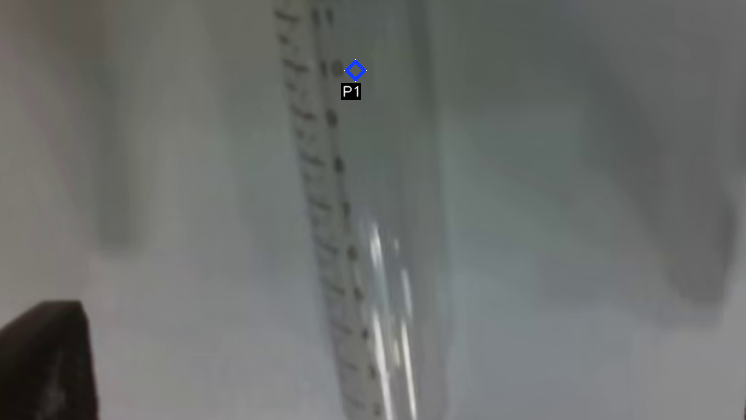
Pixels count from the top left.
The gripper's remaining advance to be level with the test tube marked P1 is 2.5 centimetres.
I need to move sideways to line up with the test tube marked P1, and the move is 0.9 centimetres to the left.
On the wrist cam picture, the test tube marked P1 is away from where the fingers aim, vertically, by 3.3 centimetres up.
